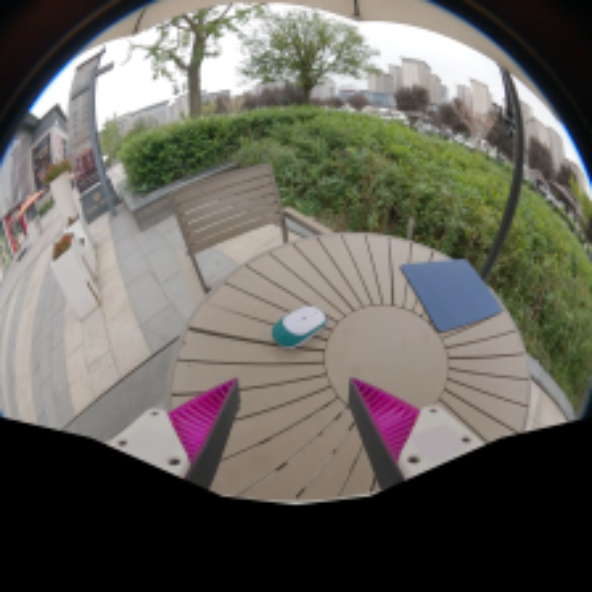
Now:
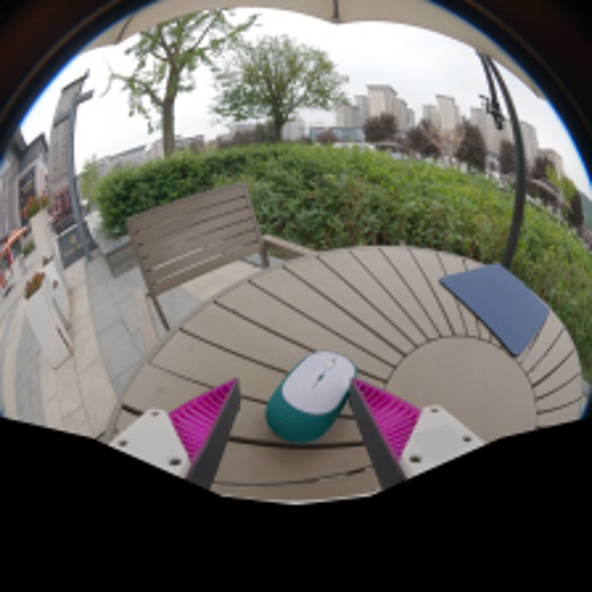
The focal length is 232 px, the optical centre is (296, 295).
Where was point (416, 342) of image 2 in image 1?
[364, 304]
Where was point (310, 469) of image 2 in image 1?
[290, 358]
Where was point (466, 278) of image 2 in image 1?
[424, 268]
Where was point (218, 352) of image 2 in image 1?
[249, 297]
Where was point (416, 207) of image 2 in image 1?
[427, 189]
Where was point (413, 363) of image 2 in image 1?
[357, 315]
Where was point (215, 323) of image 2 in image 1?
[248, 280]
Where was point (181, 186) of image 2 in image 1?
[207, 146]
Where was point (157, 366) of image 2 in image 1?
[212, 304]
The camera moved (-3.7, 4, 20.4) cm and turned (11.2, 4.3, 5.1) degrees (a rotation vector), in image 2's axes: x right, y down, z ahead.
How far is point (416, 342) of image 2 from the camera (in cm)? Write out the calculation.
Same point in image 1: (364, 304)
Lens distortion: too large to triangulate
Estimated depth: about 24.7 cm
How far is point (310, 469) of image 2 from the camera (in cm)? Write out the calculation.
Same point in image 1: (290, 358)
Lens distortion: too large to triangulate
Estimated depth: about 14.4 cm
